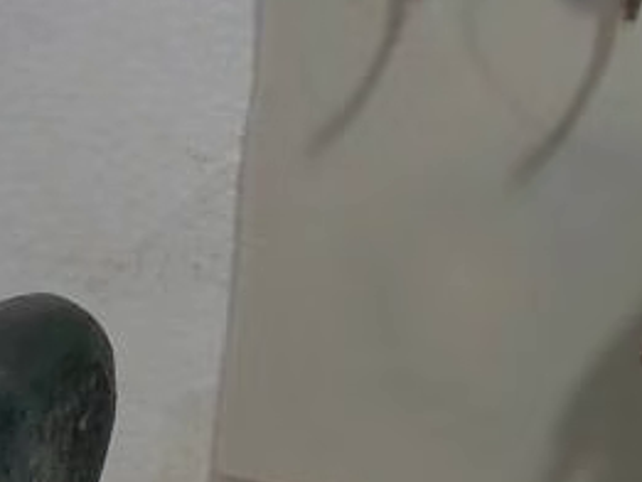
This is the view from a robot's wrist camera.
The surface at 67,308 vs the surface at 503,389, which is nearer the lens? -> the surface at 67,308
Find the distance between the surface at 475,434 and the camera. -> about 32.9 cm
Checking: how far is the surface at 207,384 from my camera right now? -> about 35.5 cm
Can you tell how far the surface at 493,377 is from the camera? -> about 32.3 cm
